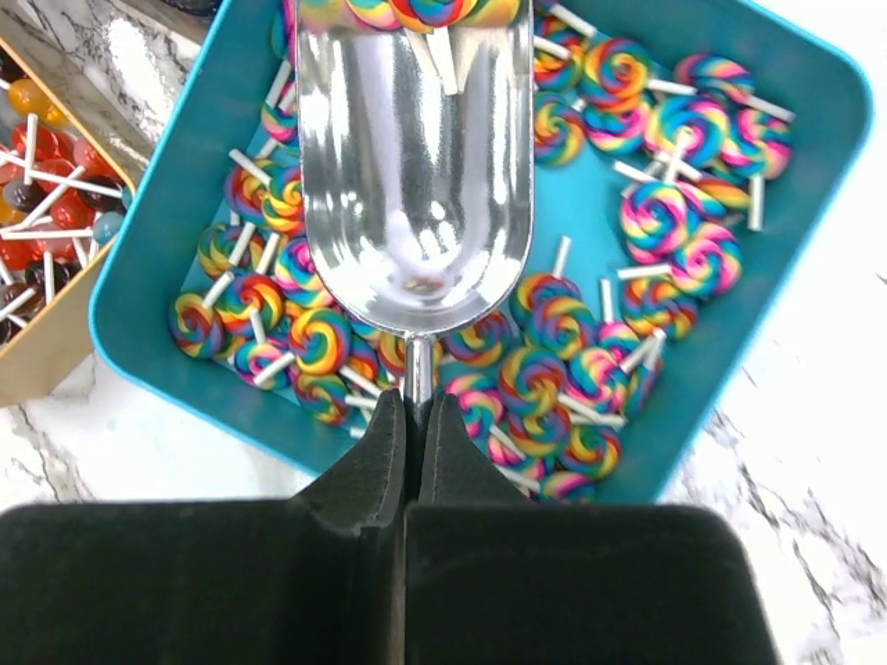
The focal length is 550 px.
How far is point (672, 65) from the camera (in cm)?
19.8
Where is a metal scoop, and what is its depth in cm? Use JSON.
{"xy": [417, 173], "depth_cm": 12.4}
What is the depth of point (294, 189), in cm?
20.0
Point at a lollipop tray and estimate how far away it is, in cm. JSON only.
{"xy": [793, 65], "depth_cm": 16.6}
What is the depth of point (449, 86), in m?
0.117
